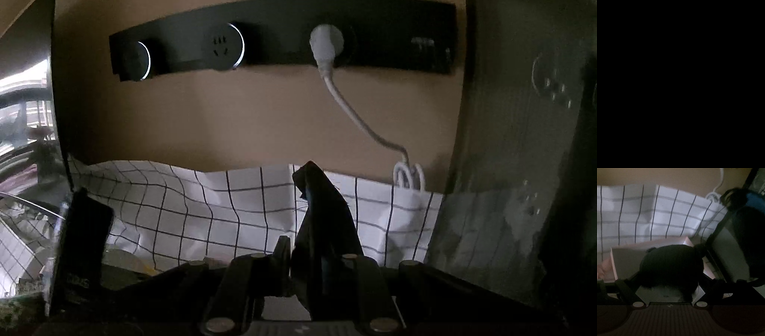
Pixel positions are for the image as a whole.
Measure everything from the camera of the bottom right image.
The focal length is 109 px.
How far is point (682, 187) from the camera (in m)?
0.258
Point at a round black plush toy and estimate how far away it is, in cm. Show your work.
Location: (671, 265)
Endpoints: (665, 286), (679, 244)
Size in the image = √((679 − 665)² + (286 − 244)²) = 44 px
Actual size ≈ 4.7 cm
Depth = focal length × actual size ÷ size in the image = 109 × 4.7 ÷ 44 = 11.6 cm
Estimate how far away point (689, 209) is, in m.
0.291
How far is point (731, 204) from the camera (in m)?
0.265
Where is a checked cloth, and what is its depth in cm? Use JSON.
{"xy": [626, 216], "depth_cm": 24.3}
